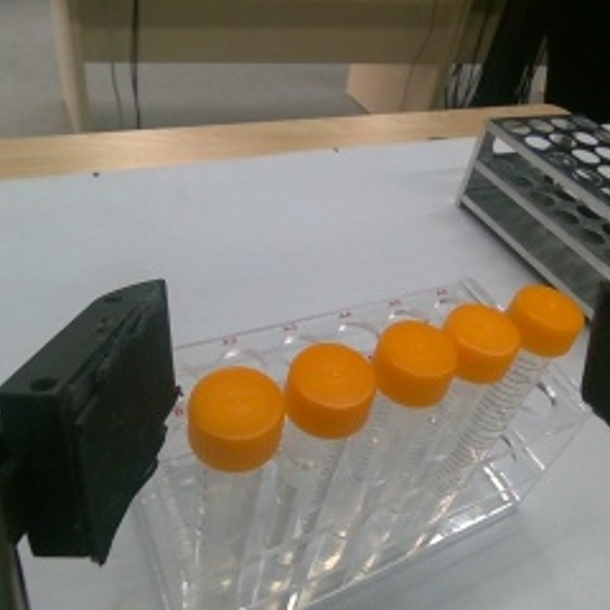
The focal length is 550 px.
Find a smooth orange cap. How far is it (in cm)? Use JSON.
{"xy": [486, 336], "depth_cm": 14.6}
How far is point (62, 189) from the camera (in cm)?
37.4
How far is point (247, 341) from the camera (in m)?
0.201
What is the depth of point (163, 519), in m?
0.216
